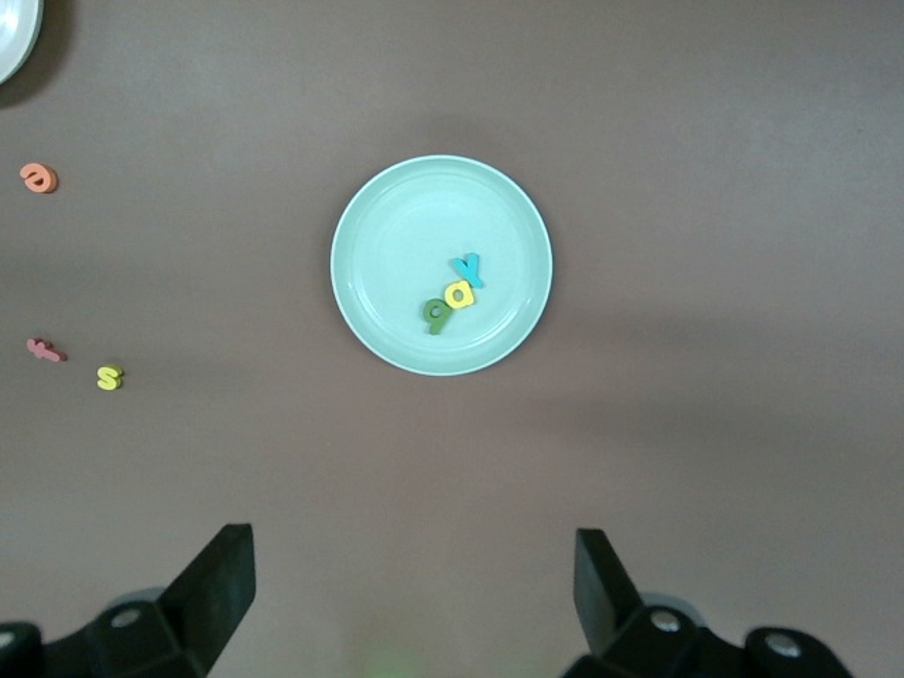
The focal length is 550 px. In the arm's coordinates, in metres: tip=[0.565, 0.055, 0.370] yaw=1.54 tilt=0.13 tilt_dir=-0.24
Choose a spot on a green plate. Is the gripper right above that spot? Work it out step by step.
Green plate: at (401, 226)
Where the gripper would land: (450, 310)
Error right in the image ≈ -0.043 m
Error up in the image ≈ 0.078 m
Image right, in the arm's axes = (cos(yaw), sin(yaw)) = (cos(1.54), sin(1.54)) = (0.031, 1.000)
Image up, in the arm's axes = (-sin(yaw), cos(yaw)) = (-1.000, 0.031)
Move = error right · image right + error up · image up = -0.043 · (0.031, 1.000) + 0.078 · (-1.000, 0.031) = (-0.079, -0.041) m
New position = tip + move = (0.565, 0.055) + (-0.079, -0.041) = (0.486, 0.014) m
Distance to move = √((-0.079)² + (-0.041)²) = 0.089 m
Lined up (within 0.02 m)? 0.089 ≥ 0.02, so no
